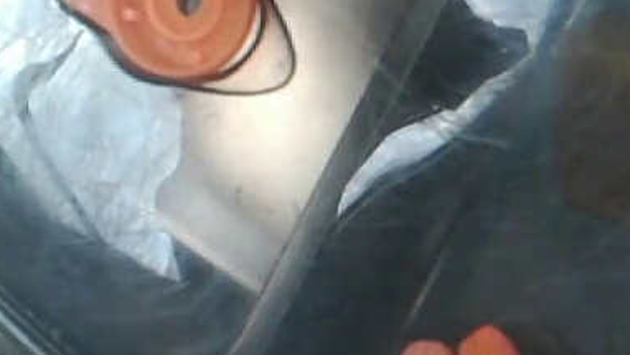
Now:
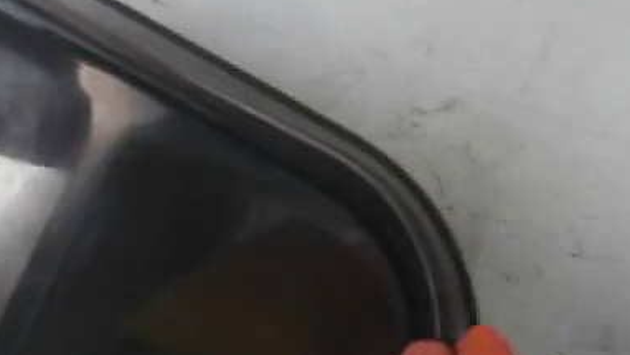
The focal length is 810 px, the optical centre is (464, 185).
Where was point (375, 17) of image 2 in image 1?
out of view
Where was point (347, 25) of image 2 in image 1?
out of view
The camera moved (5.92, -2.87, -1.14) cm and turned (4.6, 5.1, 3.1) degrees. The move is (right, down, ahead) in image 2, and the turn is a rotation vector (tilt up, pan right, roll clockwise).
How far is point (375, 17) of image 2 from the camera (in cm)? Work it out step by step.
Same point in image 1: out of view, so can't triangulate
Estimated depth ~ 20.3 cm
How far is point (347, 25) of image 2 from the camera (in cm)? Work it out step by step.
Same point in image 1: out of view, so can't triangulate
Estimated depth ~ 20.4 cm
